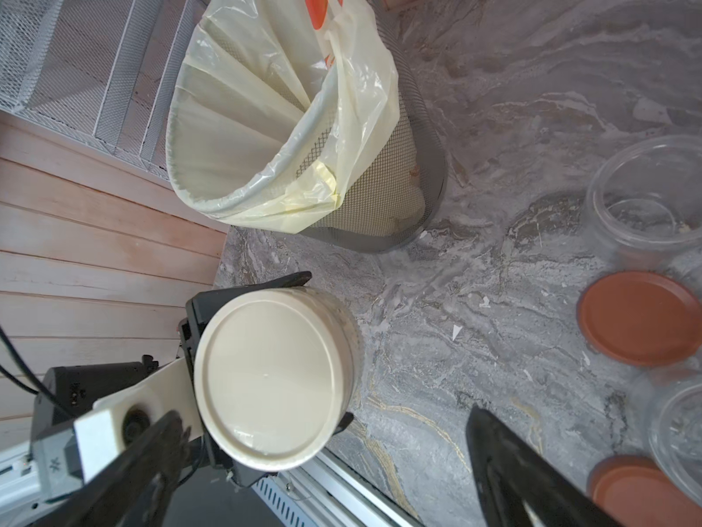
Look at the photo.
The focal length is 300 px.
| the loose terracotta lid @ (637, 489) observed depth | 27.6cm |
| measured distance the loose terracotta lid @ (637, 489) to the cream lid @ (267, 383) | 34.1cm |
| the cream orange-print liner @ (218, 206) or the cream lid @ (267, 383) in front | the cream lid |
| distance camera to the spot at (66, 343) | 54.6cm |
